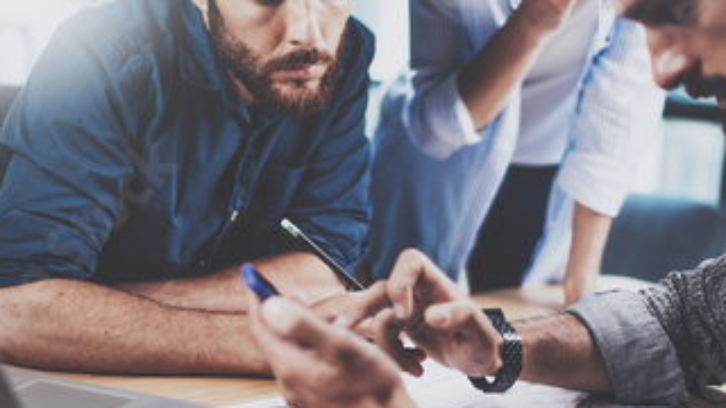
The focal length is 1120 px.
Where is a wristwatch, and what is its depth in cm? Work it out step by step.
Location: (507, 357)
Edges: (497, 393), (502, 313)
Size in pixels = √((502 - 497)² + (393 - 313)²) = 80 px
True size ≈ 7.4 cm
Distance from the camera = focal length × true size / size in pixels = 1120 × 7.4 / 80 = 103.6 cm
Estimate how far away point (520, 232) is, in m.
1.979
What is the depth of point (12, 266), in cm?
125.0
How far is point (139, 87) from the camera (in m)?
1.404
